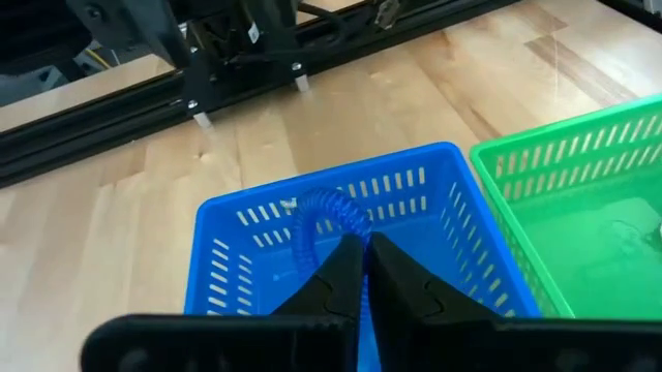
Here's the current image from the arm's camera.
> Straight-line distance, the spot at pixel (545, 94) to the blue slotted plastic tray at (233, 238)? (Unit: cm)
26.3 cm
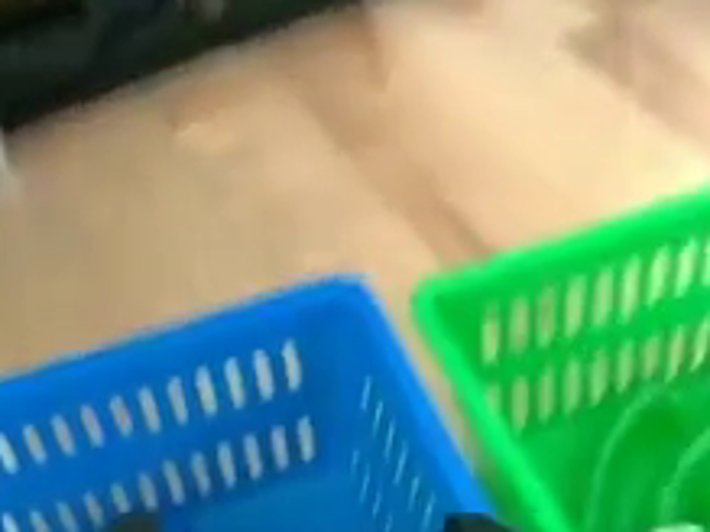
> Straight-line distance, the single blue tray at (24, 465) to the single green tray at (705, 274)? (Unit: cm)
16.7 cm
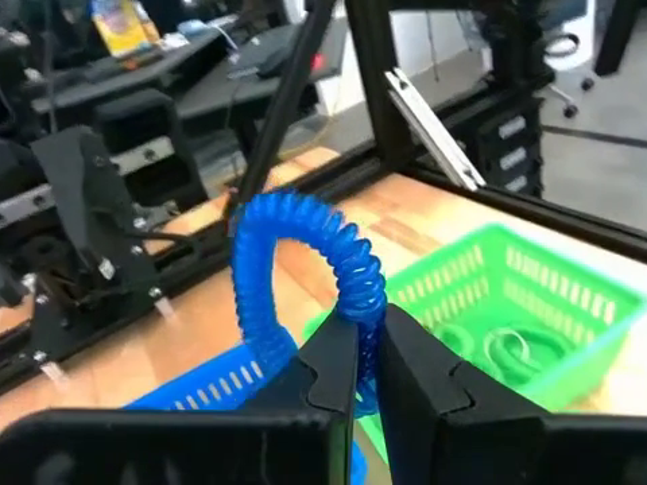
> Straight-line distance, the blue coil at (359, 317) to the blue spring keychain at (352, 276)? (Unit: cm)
0.9 cm
